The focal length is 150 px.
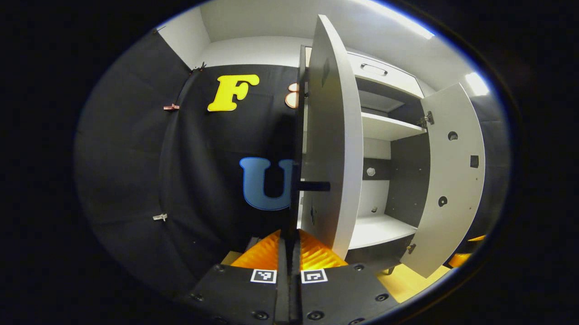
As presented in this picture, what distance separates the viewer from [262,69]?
0.699 m

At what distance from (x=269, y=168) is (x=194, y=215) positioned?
509mm

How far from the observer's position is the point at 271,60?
2.345 feet

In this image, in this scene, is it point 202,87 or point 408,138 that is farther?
point 202,87

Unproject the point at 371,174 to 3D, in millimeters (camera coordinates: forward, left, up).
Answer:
(560, -357, -57)

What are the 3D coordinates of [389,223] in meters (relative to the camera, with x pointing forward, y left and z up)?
(0.438, -0.408, -0.278)

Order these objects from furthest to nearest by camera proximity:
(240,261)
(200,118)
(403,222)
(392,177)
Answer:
(200,118), (392,177), (403,222), (240,261)

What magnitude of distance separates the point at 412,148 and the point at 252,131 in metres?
0.716

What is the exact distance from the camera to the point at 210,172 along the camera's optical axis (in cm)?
63.9

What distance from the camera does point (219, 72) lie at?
66.4 centimetres

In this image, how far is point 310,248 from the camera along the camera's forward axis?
3.52 inches

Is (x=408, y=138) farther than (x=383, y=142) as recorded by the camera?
No

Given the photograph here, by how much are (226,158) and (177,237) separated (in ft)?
2.148

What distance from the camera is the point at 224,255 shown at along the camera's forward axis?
61.9 centimetres

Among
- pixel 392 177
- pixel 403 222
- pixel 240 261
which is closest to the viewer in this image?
pixel 240 261

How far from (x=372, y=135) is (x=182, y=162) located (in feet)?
2.965

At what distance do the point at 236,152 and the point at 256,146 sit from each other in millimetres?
102

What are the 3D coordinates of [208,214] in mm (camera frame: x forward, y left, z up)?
(624, 420, -303)

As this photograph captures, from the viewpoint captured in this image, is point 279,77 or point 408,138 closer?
point 408,138

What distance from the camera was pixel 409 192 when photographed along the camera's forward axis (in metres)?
0.415

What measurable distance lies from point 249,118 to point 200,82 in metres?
0.474

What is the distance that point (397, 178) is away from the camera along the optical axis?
50.6 cm

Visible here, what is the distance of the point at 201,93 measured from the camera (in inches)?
25.26
